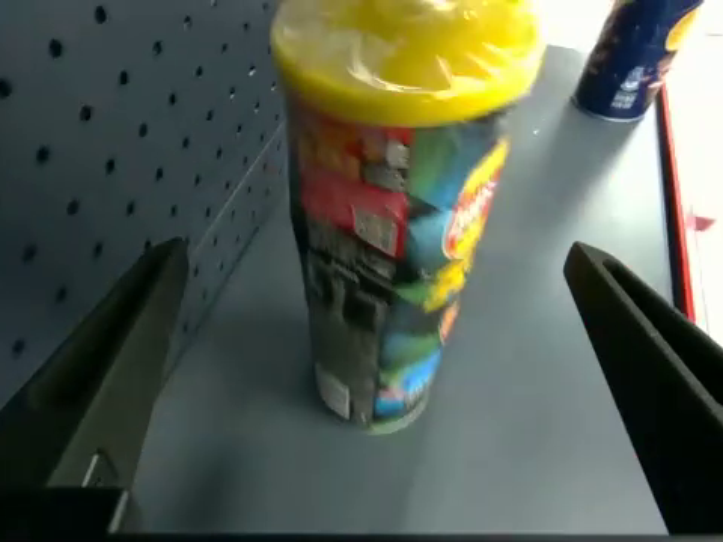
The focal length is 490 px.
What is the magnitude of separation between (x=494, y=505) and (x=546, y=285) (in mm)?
149

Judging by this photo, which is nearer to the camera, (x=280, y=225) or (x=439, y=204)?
(x=439, y=204)

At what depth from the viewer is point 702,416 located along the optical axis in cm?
8.0

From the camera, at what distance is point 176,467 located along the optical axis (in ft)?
0.85

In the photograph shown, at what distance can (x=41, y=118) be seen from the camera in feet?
0.54

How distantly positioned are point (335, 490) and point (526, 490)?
3.83 inches

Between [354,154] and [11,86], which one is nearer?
[354,154]

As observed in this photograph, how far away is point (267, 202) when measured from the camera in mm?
381

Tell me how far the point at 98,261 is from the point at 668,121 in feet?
1.56

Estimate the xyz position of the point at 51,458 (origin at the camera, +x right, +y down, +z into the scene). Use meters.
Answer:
(-0.043, 0.026, 0.066)

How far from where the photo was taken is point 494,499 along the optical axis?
0.25m

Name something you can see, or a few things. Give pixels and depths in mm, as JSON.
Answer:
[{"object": "can", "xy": [398, 226], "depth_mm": 145}]

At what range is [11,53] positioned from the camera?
14.8 cm

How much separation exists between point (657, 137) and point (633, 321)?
413mm

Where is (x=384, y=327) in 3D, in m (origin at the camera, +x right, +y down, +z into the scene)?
(0.009, 0.022, 0.188)

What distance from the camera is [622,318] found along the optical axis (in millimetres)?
103

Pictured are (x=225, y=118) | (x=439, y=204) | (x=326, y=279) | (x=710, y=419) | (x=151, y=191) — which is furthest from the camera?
(x=225, y=118)

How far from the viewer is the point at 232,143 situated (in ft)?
0.98
